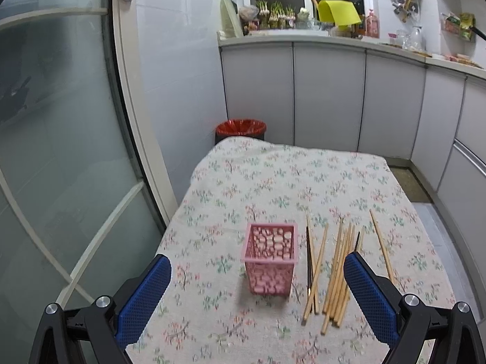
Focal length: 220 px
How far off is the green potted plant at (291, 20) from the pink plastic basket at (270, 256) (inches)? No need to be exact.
68
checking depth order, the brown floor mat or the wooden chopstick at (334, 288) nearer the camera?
wooden chopstick
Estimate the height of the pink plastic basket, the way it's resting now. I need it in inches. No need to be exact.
4
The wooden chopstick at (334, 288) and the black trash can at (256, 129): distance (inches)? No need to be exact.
37
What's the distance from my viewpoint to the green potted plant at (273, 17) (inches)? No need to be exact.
48
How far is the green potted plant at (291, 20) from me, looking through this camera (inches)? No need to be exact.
48
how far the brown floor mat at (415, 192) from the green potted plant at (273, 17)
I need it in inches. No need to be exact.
63
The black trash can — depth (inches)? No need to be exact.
44
